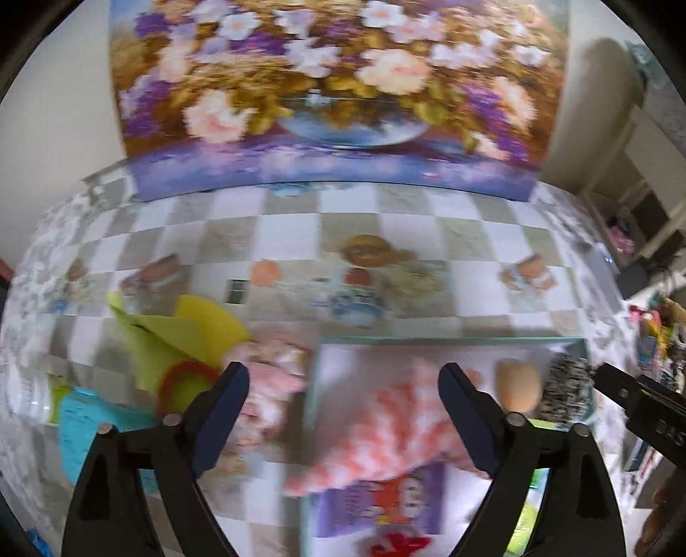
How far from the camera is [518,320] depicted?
23.7 centimetres

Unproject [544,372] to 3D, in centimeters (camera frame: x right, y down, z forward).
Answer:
(21.3, 8.1, 20.7)

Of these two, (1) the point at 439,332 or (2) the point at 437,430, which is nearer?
(2) the point at 437,430

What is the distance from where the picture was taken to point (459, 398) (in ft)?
0.295

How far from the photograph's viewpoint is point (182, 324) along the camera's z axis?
0.176m

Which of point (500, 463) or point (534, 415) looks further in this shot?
point (534, 415)

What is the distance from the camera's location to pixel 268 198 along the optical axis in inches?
11.46

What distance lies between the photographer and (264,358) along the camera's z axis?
0.191 m

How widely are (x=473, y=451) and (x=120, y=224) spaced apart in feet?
1.493

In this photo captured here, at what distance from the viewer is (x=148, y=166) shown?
253 millimetres

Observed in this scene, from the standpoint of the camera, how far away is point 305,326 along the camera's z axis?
228 mm

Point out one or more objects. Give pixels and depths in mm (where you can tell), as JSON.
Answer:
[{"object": "puff", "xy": [519, 386], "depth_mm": 191}, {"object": "red ring", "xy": [185, 377]}, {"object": "pale pink cloth", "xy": [270, 377], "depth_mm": 181}, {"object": "yellow-green cloth", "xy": [172, 334], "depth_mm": 165}]

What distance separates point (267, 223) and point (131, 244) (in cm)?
19.8

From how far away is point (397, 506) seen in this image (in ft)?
0.440

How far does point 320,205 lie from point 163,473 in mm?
284

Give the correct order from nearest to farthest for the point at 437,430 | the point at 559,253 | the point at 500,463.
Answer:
the point at 500,463 < the point at 437,430 < the point at 559,253

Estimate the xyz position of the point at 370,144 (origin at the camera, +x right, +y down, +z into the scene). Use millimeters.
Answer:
(33, -174, 269)

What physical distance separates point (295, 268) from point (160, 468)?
0.710 ft
